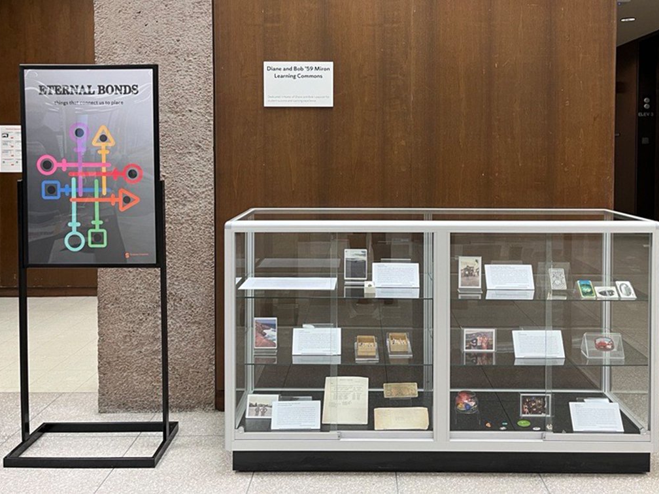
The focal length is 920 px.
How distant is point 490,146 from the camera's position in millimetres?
4486

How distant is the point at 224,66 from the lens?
4.47m

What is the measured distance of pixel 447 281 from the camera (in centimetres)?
369

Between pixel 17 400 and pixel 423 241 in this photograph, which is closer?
pixel 423 241

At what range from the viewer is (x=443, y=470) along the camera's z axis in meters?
3.72

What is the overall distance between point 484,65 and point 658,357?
64.4 inches

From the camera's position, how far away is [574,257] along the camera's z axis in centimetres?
372

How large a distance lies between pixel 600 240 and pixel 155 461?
2.02 metres

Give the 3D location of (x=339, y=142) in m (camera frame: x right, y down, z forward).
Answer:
(0.05, -0.51, 4.52)

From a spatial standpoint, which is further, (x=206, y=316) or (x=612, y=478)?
(x=206, y=316)

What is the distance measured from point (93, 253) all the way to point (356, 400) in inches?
50.3

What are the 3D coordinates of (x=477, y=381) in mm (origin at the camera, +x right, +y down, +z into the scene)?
(610, 553, 3786)

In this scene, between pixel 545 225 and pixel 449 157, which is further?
pixel 449 157

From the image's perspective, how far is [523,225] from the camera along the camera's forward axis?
363 cm

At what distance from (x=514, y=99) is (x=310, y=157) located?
3.38 ft

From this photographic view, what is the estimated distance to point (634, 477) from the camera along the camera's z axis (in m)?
3.65

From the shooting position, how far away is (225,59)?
4467 mm

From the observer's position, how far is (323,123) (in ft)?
14.8

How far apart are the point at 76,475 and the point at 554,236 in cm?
215

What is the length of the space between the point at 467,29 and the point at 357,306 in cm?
154

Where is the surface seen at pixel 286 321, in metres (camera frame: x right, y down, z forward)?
(-0.18, 0.31, 3.82)
